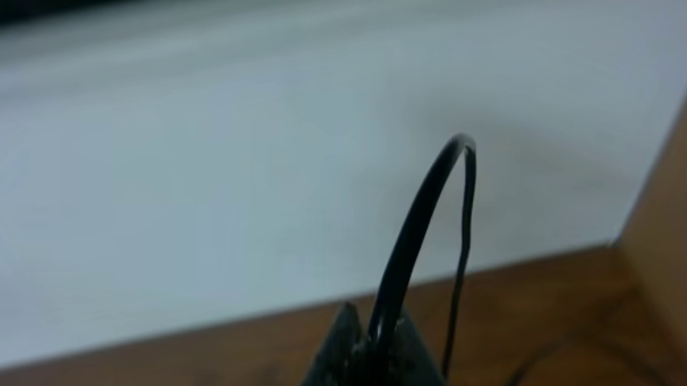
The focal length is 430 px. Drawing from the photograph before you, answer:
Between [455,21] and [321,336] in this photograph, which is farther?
[321,336]

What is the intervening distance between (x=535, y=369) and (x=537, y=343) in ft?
0.099

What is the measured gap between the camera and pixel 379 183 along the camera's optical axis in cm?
41.3

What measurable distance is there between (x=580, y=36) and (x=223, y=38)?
0.272 metres

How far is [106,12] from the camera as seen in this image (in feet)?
1.016

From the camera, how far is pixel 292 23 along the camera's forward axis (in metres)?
0.297

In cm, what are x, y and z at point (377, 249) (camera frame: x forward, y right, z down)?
(48.8, 3.9, 6.4)

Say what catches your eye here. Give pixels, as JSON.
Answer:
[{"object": "black cable", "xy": [427, 204]}]

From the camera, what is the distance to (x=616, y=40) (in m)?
0.333

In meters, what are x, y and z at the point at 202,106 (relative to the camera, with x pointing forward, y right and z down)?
(0.332, -0.107, -0.066)

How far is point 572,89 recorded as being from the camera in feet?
1.192

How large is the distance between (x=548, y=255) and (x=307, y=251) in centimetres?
31.5

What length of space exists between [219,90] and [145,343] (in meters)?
0.396

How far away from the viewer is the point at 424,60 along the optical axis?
0.326 metres

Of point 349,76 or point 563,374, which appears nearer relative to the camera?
point 349,76

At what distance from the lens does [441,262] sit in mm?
529

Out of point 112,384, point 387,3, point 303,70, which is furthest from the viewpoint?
point 112,384

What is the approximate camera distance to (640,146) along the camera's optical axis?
1.388 feet
